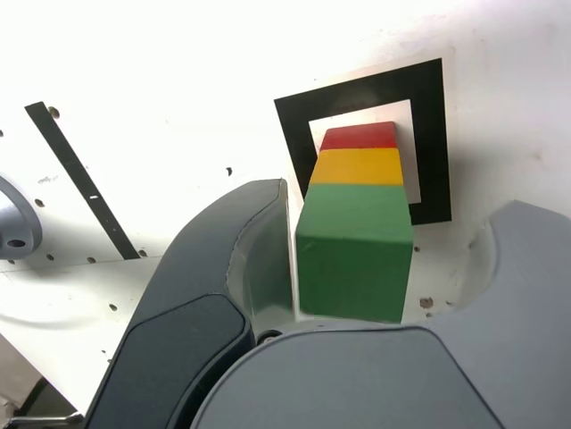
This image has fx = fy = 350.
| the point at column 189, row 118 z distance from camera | 23.7 centimetres |
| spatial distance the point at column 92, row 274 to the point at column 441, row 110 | 34.8 centimetres |
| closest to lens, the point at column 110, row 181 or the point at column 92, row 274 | the point at column 110, row 181 |
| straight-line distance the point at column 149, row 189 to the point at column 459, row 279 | 25.0 centimetres |
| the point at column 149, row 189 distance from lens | 27.8 centimetres |
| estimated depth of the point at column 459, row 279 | 26.0 centimetres |
